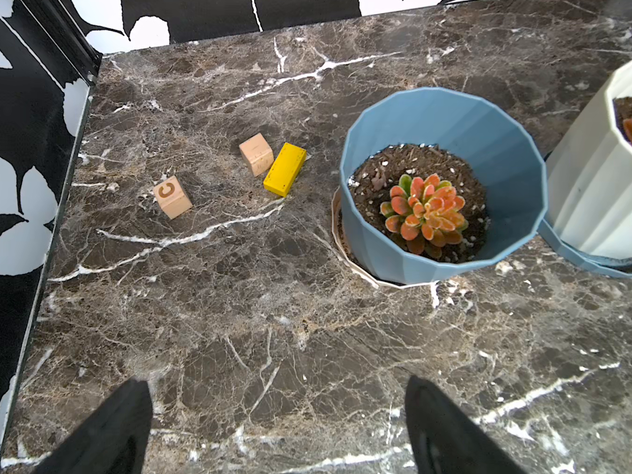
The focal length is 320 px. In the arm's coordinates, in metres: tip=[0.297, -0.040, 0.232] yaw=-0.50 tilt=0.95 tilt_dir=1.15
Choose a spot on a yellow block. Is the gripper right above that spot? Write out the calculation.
Yellow block: pixel (292, 155)
Where the gripper would land: (301, 389)
Error right in the picture: about -0.002 m
Error up in the picture: about 0.230 m
Picture right, in the arm's axes = (cos(yaw), sin(yaw)) = (cos(-0.50), sin(-0.50)) = (0.878, -0.479)
Picture up, in the arm's axes = (-sin(yaw), cos(yaw)) = (0.479, 0.878)
Move = error right * picture right + error up * picture up = -0.002 * (0.878, -0.479) + 0.230 * (0.479, 0.878) = (0.108, 0.203) m
Target = tip + move = (0.297, -0.040) + (0.108, 0.203) = (0.405, 0.163) m
Length of the move = sqrt(0.108^2 + 0.203^2) = 0.230 m
Lined up (within 0.02 m)? 0.230 >= 0.02, so no
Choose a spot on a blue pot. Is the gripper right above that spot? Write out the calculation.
Blue pot: pixel (432, 116)
Where the gripper would land: (301, 389)
Error right in the picture: about 0.122 m
Error up in the picture: about 0.193 m
Picture right, in the arm's axes = (cos(yaw), sin(yaw)) = (cos(-0.50), sin(-0.50)) = (0.878, -0.479)
Picture up, in the arm's axes = (-sin(yaw), cos(yaw)) = (0.479, 0.878)
Move = error right * picture right + error up * picture up = 0.122 * (0.878, -0.479) + 0.193 * (0.479, 0.878) = (0.200, 0.111) m
Target = tip + move = (0.297, -0.040) + (0.200, 0.111) = (0.497, 0.071) m
Length of the move = sqrt(0.200^2 + 0.111^2) = 0.229 m
Lined up (within 0.02 m)? 0.229 >= 0.02, so no
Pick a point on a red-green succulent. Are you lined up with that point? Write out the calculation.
Red-green succulent: pixel (426, 219)
Where the gripper would land: (301, 389)
Error right in the picture: about 0.103 m
Error up in the picture: about 0.108 m
Picture right, in the arm's axes = (cos(yaw), sin(yaw)) = (cos(-0.50), sin(-0.50)) = (0.878, -0.479)
Picture up, in the arm's axes = (-sin(yaw), cos(yaw)) = (0.479, 0.878)
Move = error right * picture right + error up * picture up = 0.103 * (0.878, -0.479) + 0.108 * (0.479, 0.878) = (0.142, 0.045) m
Target = tip + move = (0.297, -0.040) + (0.142, 0.045) = (0.439, 0.005) m
Length of the move = sqrt(0.142^2 + 0.045^2) = 0.149 m
Lined up (within 0.02 m)? 0.149 >= 0.02, so no
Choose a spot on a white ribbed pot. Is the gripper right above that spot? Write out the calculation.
White ribbed pot: pixel (620, 212)
Where the gripper would land: (301, 389)
Error right in the picture: about 0.246 m
Error up in the picture: about 0.111 m
Picture right, in the arm's axes = (cos(yaw), sin(yaw)) = (cos(-0.50), sin(-0.50)) = (0.878, -0.479)
Picture up, in the arm's axes = (-sin(yaw), cos(yaw)) = (0.479, 0.878)
Move = error right * picture right + error up * picture up = 0.246 * (0.878, -0.479) + 0.111 * (0.479, 0.878) = (0.269, -0.020) m
Target = tip + move = (0.297, -0.040) + (0.269, -0.020) = (0.566, -0.060) m
Length of the move = sqrt(0.269^2 + (-0.020)^2) = 0.270 m
Lined up (within 0.02 m)? 0.270 >= 0.02, so no
